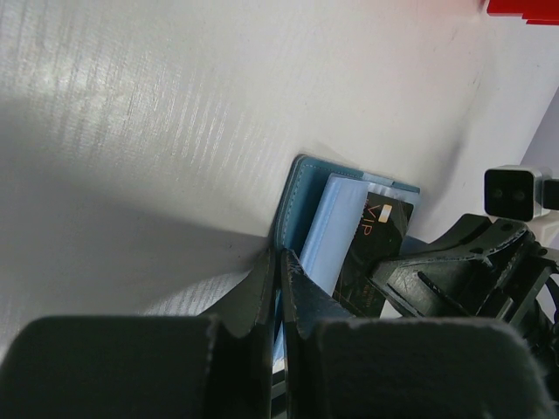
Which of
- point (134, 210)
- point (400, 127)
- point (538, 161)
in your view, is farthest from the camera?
point (538, 161)

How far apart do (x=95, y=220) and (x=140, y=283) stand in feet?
0.091

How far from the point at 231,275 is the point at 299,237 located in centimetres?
3.8

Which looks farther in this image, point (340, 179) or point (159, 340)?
point (340, 179)

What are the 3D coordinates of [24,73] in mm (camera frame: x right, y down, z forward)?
(-49, -29, 69)

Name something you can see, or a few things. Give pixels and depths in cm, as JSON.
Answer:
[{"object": "dark credit card marked VIP", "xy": [381, 238], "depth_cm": 21.6}, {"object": "light blue inner pocket", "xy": [337, 230], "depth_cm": 17.4}, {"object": "teal cover", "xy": [298, 206], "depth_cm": 15.1}]

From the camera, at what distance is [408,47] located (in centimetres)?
17.1

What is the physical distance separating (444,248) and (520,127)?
0.371 meters

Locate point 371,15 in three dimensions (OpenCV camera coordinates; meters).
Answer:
(0.041, -0.083, 0.139)

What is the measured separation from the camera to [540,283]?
0.229 metres

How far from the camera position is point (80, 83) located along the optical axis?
76mm

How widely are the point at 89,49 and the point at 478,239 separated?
26.3 cm

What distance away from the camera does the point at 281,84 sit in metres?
0.119

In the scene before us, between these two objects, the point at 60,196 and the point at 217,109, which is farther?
the point at 217,109

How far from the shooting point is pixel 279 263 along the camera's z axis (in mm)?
132

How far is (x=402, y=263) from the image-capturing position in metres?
0.223

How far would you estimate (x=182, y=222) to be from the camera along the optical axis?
0.112m

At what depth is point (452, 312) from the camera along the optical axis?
9.14 inches
